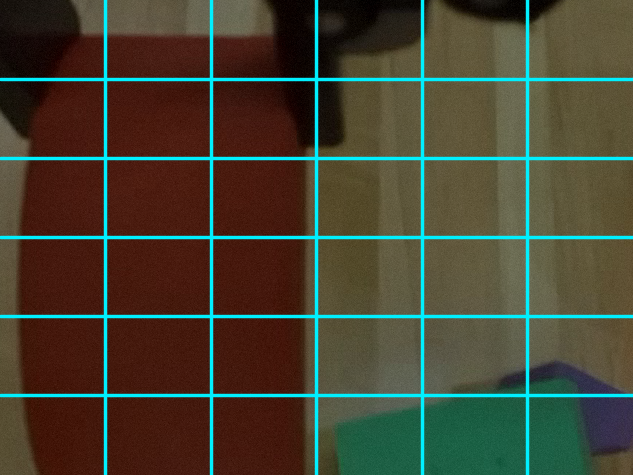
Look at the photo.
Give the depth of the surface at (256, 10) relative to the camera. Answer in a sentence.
From the look of it, the surface at (256, 10) is 39.9 cm from the camera.

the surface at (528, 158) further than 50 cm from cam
no

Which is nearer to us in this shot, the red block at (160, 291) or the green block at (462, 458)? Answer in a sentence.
For the red block at (160, 291) versus the green block at (462, 458), closer to the camera is the red block.

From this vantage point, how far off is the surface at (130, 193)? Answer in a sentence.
Seen from the camera, the surface at (130, 193) lies at a depth of 14.7 cm.

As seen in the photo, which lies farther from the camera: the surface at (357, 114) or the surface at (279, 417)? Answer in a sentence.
Of the surface at (357, 114) and the surface at (279, 417), the one sitting further away is the surface at (357, 114).

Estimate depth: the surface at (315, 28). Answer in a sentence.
Relative to the camera, the surface at (315, 28) sits at a depth of 12.7 cm.

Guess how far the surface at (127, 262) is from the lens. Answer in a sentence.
In this image, the depth of the surface at (127, 262) is roughly 14.5 cm.

